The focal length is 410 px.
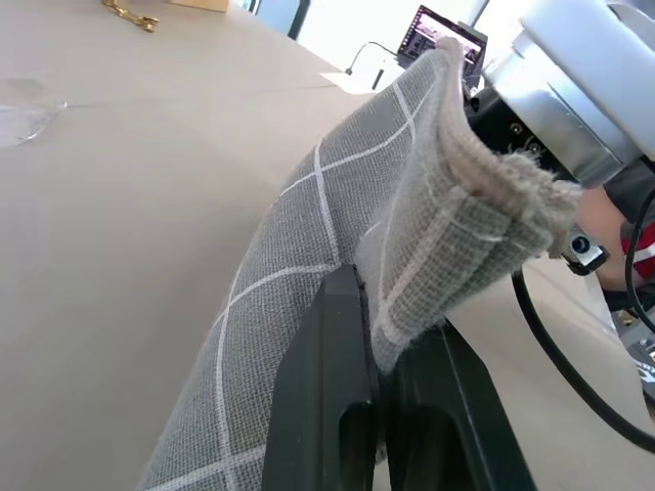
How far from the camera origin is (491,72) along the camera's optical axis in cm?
14.5

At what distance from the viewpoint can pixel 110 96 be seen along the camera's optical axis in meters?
0.263

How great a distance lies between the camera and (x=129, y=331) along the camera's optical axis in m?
0.140

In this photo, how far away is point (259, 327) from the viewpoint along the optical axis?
0.097 metres

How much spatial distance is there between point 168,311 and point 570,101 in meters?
0.157

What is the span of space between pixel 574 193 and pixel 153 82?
32.4 centimetres

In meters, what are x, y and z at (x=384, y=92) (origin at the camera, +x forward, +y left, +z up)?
(0.130, -0.018, 0.051)

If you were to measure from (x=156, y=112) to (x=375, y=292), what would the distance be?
0.262 meters

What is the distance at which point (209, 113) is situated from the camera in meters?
0.307

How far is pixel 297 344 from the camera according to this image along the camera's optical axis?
0.208ft

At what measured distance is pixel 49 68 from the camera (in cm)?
25.8

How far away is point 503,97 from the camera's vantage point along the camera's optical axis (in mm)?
143

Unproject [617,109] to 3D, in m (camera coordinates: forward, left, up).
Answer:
(0.106, -0.077, 0.037)

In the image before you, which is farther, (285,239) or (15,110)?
(15,110)

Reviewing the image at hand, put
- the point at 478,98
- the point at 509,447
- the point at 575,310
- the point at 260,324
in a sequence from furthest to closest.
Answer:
the point at 575,310
the point at 478,98
the point at 260,324
the point at 509,447

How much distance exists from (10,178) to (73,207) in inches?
1.12

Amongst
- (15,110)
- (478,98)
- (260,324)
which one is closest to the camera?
(260,324)

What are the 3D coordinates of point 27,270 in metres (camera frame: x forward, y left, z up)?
(0.143, 0.108, -0.008)

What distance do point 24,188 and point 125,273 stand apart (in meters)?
0.062

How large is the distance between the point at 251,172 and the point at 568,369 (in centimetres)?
20.7

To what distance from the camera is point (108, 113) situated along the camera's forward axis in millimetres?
247

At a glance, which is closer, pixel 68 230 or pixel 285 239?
pixel 285 239

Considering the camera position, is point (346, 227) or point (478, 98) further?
point (478, 98)
